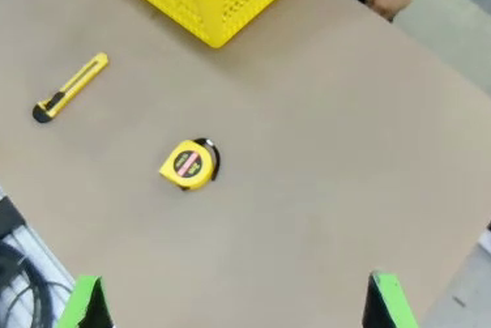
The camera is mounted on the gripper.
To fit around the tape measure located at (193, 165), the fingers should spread 71 mm.
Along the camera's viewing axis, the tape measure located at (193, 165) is 611 mm out.
